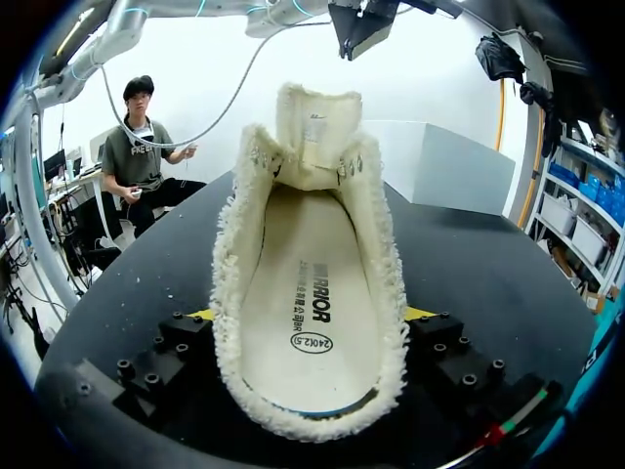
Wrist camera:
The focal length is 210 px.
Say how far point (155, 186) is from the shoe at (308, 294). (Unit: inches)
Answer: 52.0 in
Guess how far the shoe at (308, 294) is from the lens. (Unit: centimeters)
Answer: 10.9 cm
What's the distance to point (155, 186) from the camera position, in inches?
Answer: 37.8 in
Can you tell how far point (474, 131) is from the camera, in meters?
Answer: 1.233 m
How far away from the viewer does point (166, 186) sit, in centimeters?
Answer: 103.6 cm
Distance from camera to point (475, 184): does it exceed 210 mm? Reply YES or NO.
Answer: YES
